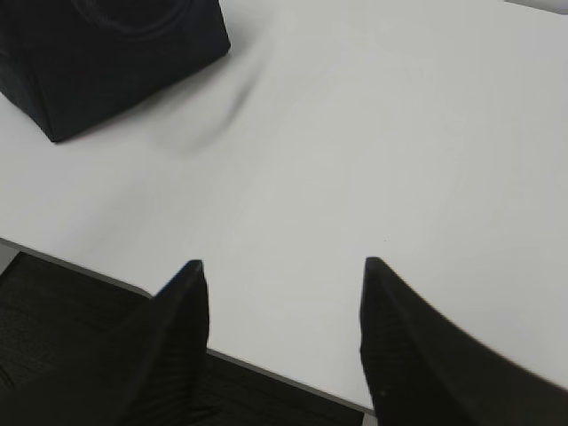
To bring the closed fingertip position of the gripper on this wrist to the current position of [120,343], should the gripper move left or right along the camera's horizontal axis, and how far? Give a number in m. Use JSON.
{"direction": "left", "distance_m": 0.028}

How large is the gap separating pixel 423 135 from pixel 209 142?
0.221m

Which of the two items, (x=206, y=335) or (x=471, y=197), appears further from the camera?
(x=471, y=197)

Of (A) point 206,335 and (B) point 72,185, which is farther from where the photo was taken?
(B) point 72,185

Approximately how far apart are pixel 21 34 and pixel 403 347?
0.381 metres

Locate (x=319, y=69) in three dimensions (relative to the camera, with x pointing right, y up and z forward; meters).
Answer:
(0.038, 0.148, 0.508)

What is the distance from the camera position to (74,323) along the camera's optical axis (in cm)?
104.4

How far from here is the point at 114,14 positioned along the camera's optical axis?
36.5 cm

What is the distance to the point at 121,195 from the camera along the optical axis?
1.293 ft

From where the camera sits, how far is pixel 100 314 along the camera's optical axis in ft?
3.474

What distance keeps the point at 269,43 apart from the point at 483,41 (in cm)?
27.0

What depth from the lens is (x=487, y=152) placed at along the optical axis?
0.446 meters

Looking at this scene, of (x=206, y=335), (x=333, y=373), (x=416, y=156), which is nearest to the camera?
(x=206, y=335)

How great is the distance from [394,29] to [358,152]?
0.218 metres

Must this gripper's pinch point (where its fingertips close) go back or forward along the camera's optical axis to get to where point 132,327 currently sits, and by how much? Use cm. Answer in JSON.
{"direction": "back", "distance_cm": 3.8}

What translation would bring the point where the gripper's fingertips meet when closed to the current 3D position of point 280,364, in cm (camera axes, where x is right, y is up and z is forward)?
(-0.3, -9.6, 19.7)

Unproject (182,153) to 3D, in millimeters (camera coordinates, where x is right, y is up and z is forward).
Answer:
(-102, 43, 427)

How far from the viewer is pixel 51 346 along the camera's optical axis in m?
1.013

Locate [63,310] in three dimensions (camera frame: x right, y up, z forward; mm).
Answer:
(-538, -274, 1061)

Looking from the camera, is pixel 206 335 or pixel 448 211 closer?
pixel 206 335

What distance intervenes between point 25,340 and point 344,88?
3.176 ft

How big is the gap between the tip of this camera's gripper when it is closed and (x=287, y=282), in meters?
0.237

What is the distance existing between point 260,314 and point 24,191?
240 millimetres

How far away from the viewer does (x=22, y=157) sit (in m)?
0.412

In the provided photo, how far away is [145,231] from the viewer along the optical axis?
0.375 meters

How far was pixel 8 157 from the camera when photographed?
411 millimetres

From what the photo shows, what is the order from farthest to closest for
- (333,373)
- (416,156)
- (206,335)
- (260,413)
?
(260,413) > (416,156) > (333,373) > (206,335)
